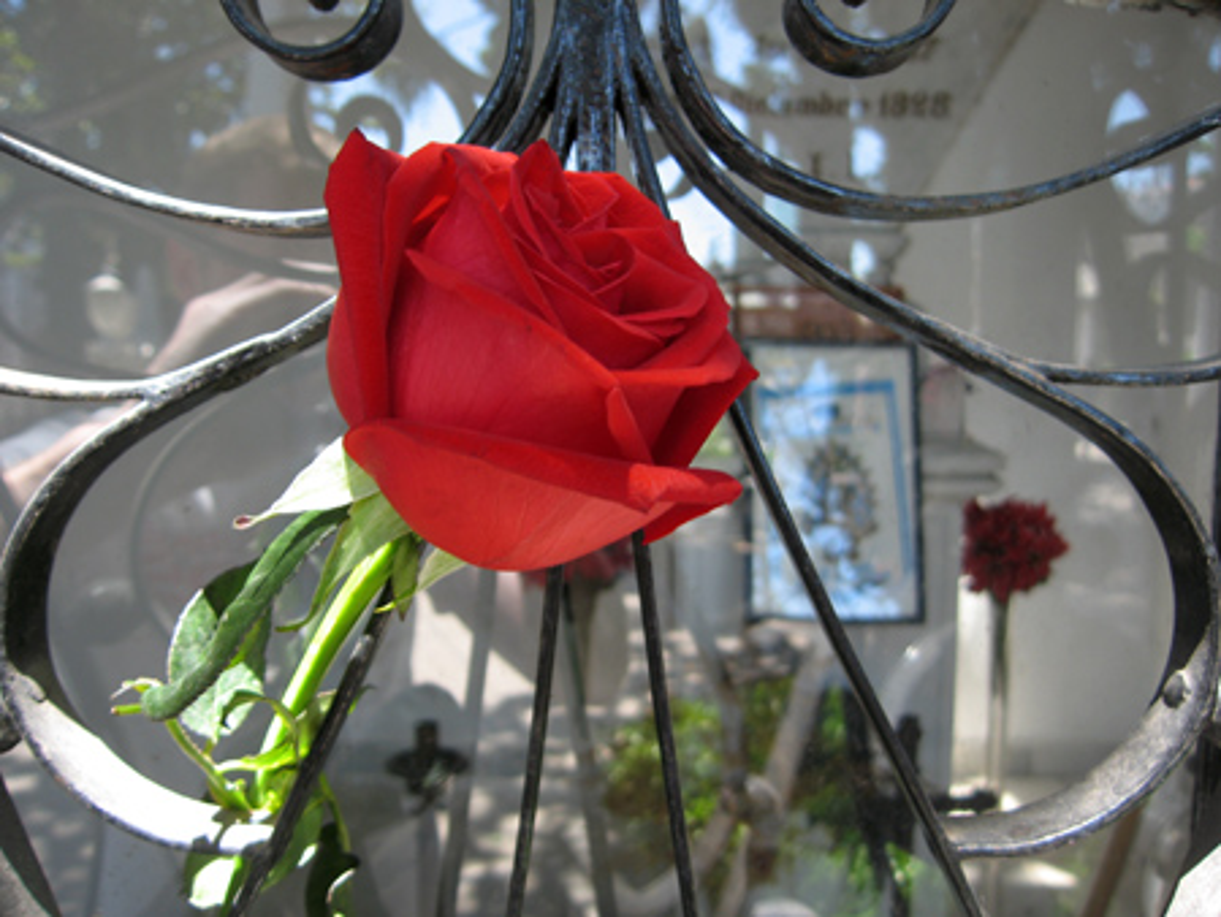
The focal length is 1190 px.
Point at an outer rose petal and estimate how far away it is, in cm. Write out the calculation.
Pixel: (525, 495)
Edges: (356, 462), (731, 500)
Span in the image = √((731 − 356)² + (500 − 462)²) = 377 px
Real span ≈ 5.5 cm
Depth = focal length × real span / span in the image = 1190 × 5.5 / 377 = 17.4 cm
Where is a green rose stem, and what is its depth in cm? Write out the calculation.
Pixel: (329, 644)
Edges: (256, 798), (394, 541)
Span in the image = √((394 − 256)² + (798 − 541)²) = 292 px
Real span ≈ 5.8 cm
Depth = focal length × real span / span in the image = 1190 × 5.8 / 292 = 23.6 cm
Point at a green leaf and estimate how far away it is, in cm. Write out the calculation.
Pixel: (240, 614)
Edges: (156, 717), (337, 508)
Span in the image = √((337 − 156)² + (717 − 508)²) = 276 px
Real span ≈ 5.0 cm
Depth = focal length × real span / span in the image = 1190 × 5.0 / 276 = 21.6 cm
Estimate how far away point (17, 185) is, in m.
0.361
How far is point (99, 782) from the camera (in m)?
0.240
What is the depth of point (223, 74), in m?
0.365
